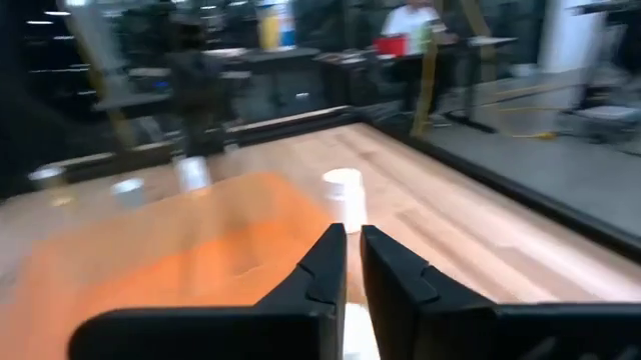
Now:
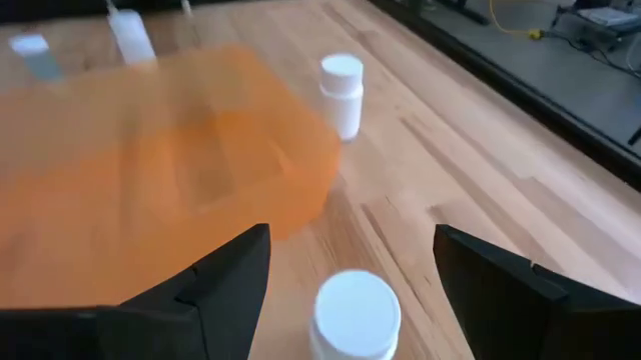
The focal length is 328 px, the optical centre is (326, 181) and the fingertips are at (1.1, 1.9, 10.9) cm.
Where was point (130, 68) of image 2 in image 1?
[188, 196]
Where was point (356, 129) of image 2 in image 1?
[360, 224]
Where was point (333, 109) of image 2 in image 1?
[335, 209]
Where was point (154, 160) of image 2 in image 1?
[204, 259]
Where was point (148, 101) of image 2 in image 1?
[202, 217]
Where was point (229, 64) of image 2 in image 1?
[261, 185]
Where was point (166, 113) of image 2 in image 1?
[214, 225]
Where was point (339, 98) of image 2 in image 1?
[340, 199]
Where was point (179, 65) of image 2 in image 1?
[224, 191]
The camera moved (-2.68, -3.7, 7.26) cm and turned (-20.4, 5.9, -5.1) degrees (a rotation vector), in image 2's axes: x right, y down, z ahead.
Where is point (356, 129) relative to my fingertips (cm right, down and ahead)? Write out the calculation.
Same point in image 1: (360, 224)
Lens distortion: small
Corrected for the turn = (360, 224) rotated by (20.4, -5.9, 5.1) degrees = (327, 107)
Shift in x = 327 - 356 = -29 px
Pixels from centre = 327 - 326 = 1 px
Depth = (focal length · move right - pixels from centre · move ahead) / shift = (328 · (-2.68) - 1 · 7.26) / (-29) = (-879.04 - 7.26) / (-29) = -886.3 / (-29) = 30.6 cm
Right of the camera = (x - centre x) · depth / focal length = (356 - 326) · 30.6 / 328 = 2.8 cm
Down from the camera = (y - centre y) · depth / focal length = (129 - 181) · 30.6 / 328 = -4.9 cm
From the fingertips = (right, down, depth) - fingertips = (2.8, -4.9, 30.6) - (1.1, 1.9, 10.9) = (1.7, -6.8, 19.7) cm
Is that point where the fingertips would close? no
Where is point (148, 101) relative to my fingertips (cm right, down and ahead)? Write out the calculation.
Same point in image 1: (202, 217)
Lens distortion: small, but there's too little parallax to triangulate reliably
Depth ≈ 29.0 cm
Right of the camera ≈ -15.9 cm
Down from the camera ≈ -7.2 cm
From the fingertips = (right, down, depth) - fingertips = (-15.9, -7.2, 29.0) - (1.1, 1.9, 10.9) = (-17.0, -9.1, 18.1) cm
Is that point where the fingertips would close? no
